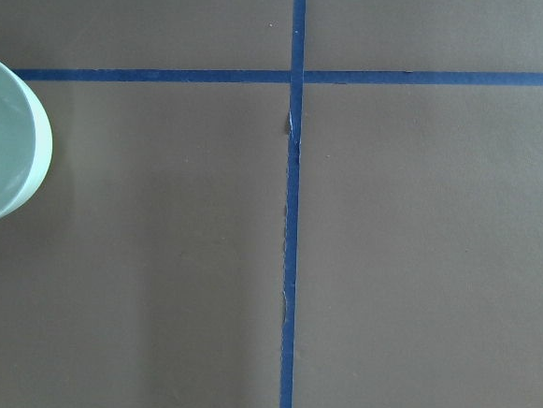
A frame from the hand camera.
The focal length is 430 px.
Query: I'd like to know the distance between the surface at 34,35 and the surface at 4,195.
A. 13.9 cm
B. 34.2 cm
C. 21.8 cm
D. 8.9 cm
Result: A. 13.9 cm
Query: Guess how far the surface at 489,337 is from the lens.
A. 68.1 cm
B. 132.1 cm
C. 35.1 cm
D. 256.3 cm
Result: C. 35.1 cm
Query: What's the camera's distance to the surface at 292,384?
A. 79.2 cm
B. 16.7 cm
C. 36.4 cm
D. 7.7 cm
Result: C. 36.4 cm
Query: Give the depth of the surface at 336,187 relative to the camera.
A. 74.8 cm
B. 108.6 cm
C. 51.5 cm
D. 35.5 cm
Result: D. 35.5 cm
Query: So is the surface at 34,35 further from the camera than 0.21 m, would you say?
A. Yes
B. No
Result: A. Yes
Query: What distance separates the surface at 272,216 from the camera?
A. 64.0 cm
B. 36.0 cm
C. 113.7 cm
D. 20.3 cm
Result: B. 36.0 cm
